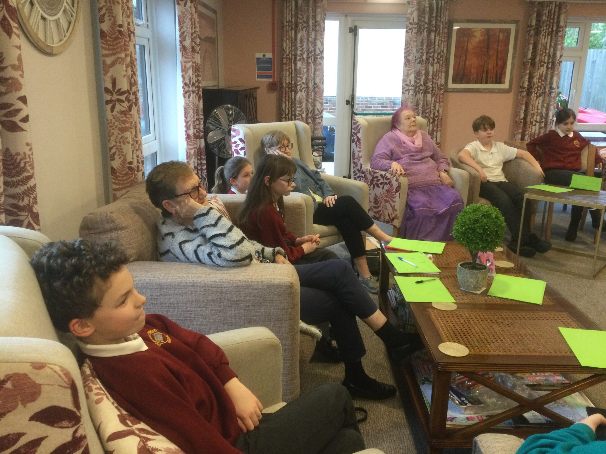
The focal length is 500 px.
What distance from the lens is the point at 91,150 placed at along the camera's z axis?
6.98ft

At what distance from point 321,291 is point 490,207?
75 cm

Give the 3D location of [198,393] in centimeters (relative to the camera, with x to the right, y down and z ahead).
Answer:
(-22, 35, 106)

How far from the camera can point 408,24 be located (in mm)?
5348

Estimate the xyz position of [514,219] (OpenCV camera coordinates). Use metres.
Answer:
(1.57, -0.06, 3.69)

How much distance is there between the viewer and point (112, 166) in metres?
2.15

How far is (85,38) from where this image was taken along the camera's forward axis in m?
2.05

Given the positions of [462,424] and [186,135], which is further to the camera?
[186,135]

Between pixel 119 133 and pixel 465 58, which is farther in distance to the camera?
pixel 465 58

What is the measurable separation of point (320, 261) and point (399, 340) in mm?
487

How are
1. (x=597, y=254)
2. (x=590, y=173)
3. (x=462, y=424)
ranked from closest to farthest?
1. (x=462, y=424)
2. (x=597, y=254)
3. (x=590, y=173)

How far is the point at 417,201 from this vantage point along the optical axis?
3580 mm

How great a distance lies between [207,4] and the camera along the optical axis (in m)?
4.55

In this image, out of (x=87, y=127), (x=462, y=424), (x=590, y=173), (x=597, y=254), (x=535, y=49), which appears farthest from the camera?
(x=535, y=49)

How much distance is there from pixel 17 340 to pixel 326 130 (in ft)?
18.3

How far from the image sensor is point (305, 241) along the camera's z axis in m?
2.39

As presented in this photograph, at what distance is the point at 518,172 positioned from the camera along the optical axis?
13.4 ft

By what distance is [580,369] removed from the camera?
1.50m

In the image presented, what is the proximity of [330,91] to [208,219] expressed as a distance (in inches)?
175

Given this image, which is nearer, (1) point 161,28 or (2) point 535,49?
(1) point 161,28

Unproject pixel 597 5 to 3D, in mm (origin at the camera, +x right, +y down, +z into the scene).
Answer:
(3204, -2406, 5414)

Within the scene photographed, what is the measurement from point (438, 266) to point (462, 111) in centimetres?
395

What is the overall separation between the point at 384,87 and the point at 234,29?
182 cm
